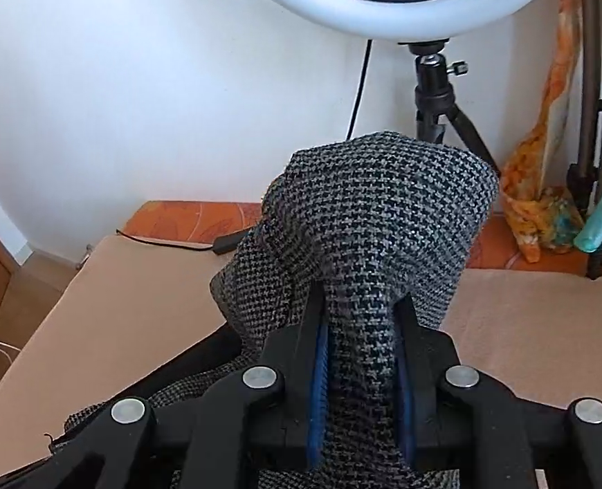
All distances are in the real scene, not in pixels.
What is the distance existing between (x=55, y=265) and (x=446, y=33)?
1629 mm

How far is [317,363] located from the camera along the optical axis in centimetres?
8.8

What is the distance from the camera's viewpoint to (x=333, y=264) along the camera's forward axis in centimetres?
10.9

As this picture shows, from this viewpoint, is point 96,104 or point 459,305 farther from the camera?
point 96,104

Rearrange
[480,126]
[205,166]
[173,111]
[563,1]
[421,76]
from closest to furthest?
[563,1]
[421,76]
[480,126]
[173,111]
[205,166]

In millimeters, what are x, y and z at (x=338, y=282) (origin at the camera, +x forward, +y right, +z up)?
(107, 9, -9)

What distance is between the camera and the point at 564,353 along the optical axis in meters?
0.279

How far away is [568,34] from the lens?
8.63 inches

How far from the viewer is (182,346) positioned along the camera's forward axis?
43.9cm

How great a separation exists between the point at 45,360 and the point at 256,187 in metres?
0.383

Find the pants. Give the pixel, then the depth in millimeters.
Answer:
[383,234], 108 millimeters

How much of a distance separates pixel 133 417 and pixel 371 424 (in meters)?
0.052

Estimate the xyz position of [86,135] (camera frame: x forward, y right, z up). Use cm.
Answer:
(67.5, -38.5, 17.7)

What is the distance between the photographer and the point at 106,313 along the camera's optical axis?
0.526m

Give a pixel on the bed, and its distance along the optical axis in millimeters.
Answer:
[557,337], 291 millimeters

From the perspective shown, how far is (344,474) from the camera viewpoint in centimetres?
9.0

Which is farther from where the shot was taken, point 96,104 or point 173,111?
point 96,104

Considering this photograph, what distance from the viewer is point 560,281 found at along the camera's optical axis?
1.063ft

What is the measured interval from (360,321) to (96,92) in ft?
2.025
